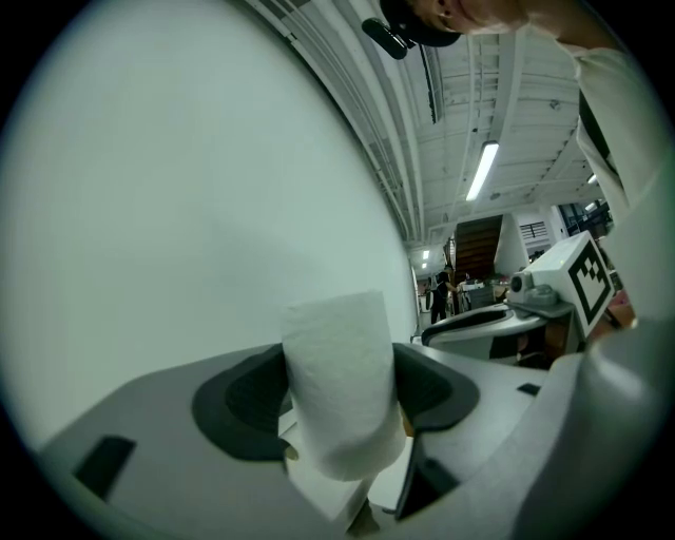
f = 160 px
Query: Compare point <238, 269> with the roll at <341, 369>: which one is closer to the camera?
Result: the roll at <341, 369>
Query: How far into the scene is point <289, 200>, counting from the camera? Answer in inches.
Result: 14.2 in
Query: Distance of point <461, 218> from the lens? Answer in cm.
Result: 302.2 cm
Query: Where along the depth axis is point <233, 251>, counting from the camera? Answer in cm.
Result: 22.2 cm
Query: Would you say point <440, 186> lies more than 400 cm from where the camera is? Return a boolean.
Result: false
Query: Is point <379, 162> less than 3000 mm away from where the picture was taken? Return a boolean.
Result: true
